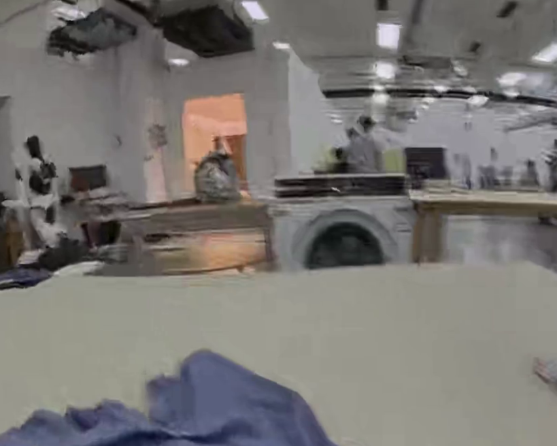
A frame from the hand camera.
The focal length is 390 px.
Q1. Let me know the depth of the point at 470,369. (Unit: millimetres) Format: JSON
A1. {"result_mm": 493}

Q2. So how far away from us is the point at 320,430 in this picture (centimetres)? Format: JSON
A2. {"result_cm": 40.1}

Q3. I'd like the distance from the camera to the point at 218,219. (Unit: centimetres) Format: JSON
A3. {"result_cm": 187.9}

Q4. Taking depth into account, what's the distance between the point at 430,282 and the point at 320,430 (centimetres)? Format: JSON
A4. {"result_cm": 64.4}

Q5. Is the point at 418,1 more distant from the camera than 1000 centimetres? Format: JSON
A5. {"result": false}

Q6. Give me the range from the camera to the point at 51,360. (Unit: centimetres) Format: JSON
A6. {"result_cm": 66.0}

